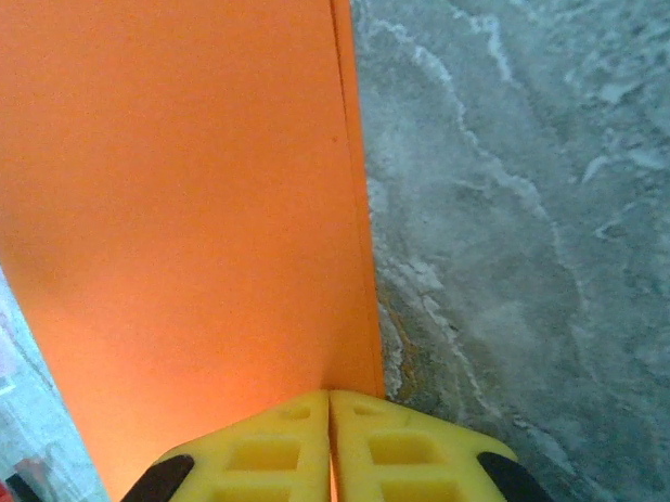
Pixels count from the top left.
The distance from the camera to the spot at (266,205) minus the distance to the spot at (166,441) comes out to -3.5 centimeters.
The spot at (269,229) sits 8.4 centimeters from the camera.
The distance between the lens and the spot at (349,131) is 7.0 centimeters.
